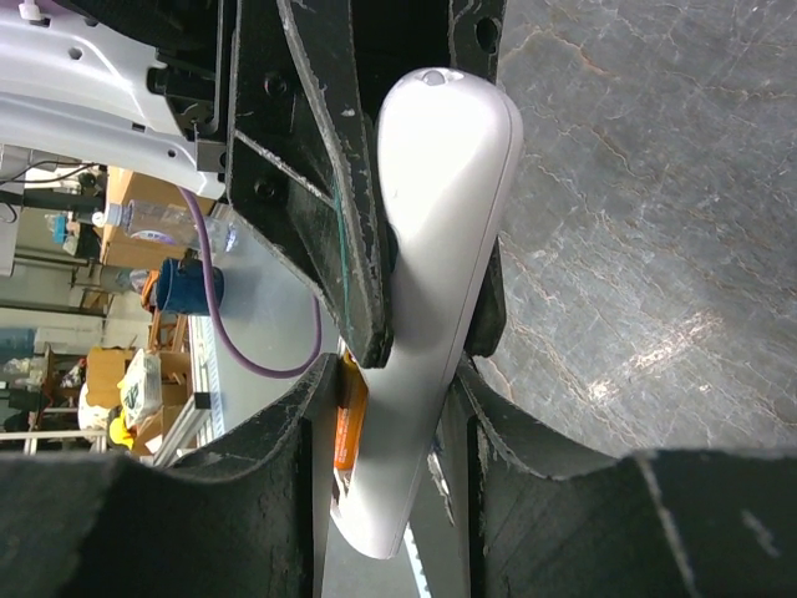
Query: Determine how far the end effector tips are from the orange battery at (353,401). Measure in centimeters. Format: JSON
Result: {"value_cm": 2.2}
